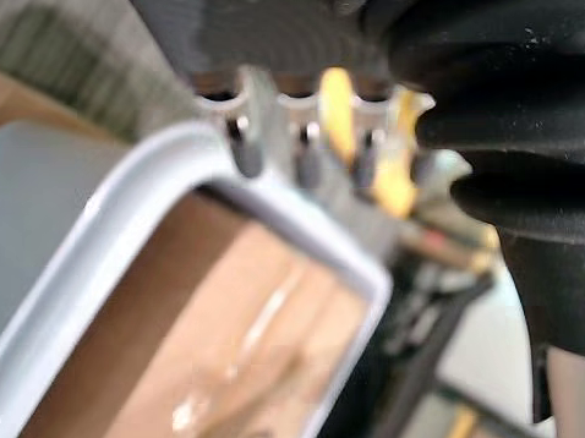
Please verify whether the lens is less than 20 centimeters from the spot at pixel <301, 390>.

no

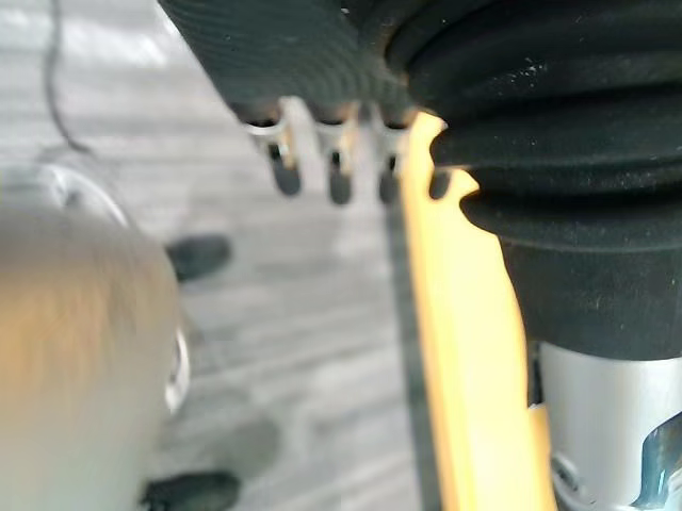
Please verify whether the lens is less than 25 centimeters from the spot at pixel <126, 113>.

no

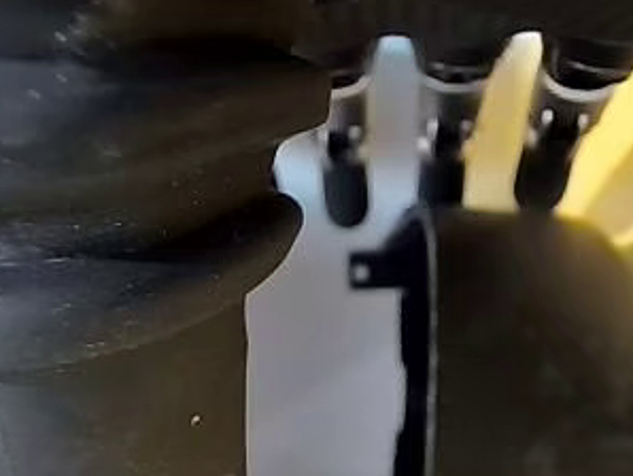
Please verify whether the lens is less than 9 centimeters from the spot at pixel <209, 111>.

yes

